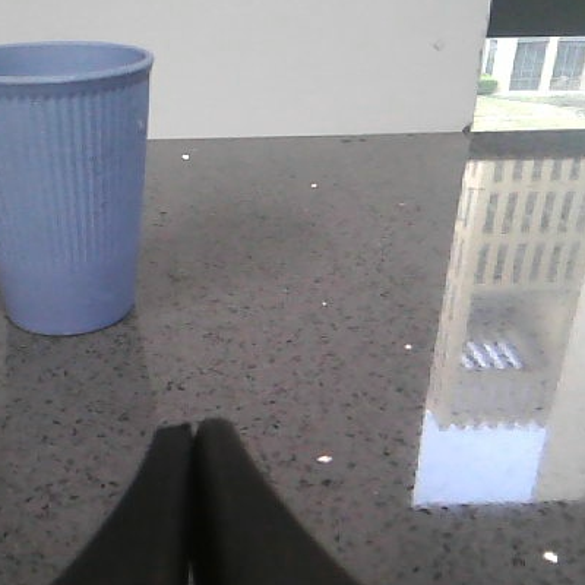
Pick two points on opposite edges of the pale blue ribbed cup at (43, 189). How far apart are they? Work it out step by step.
Real size ≈ 13.0 cm
Edges: (43, 43), (43, 332)
Size in the image = 332 - 43 = 289 px
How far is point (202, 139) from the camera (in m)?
0.560
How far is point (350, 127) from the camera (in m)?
0.571
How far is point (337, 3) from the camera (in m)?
0.531
